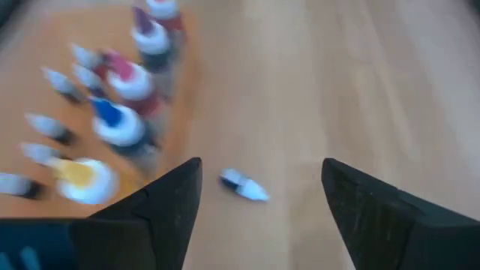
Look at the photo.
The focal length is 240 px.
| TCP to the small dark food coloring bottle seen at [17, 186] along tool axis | 0.098 meters. |
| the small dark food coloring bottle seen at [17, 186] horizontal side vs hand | Left. |
